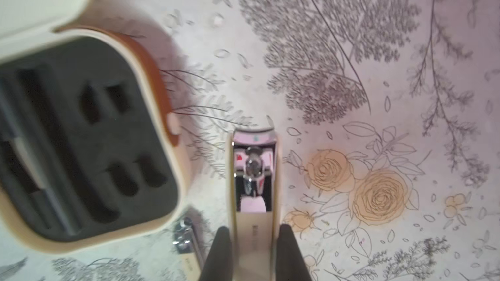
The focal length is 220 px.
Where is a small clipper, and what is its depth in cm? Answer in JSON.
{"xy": [253, 186], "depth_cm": 8.1}
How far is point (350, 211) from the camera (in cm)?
15.0
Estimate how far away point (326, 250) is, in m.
0.158
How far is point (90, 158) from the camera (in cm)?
12.9
